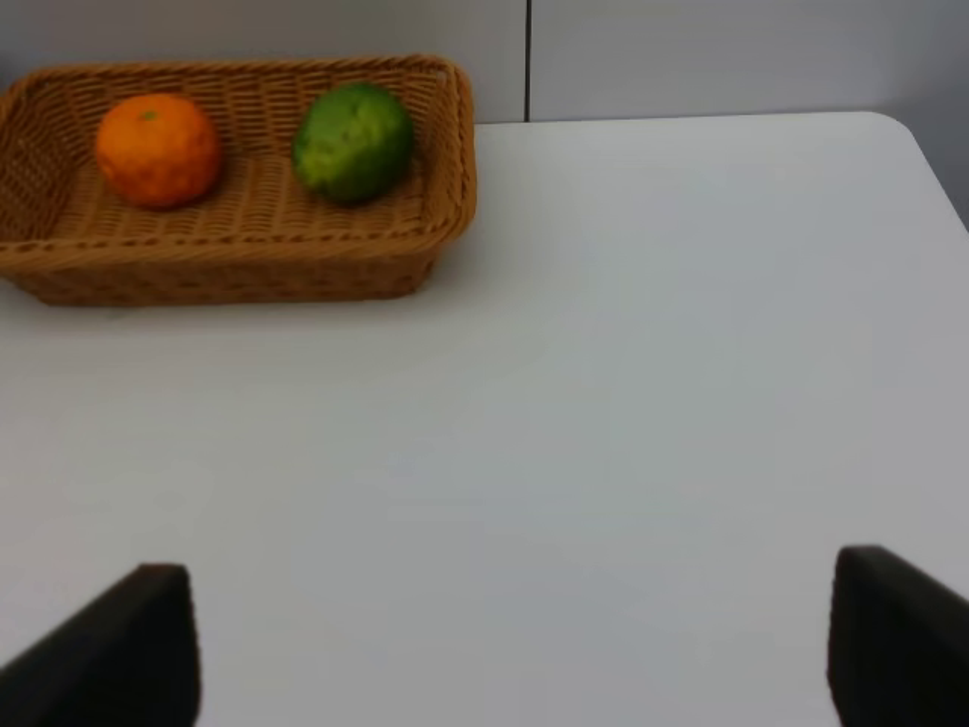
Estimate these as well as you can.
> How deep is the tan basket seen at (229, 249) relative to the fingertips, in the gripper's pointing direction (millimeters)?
371 mm
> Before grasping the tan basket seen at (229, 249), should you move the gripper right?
no
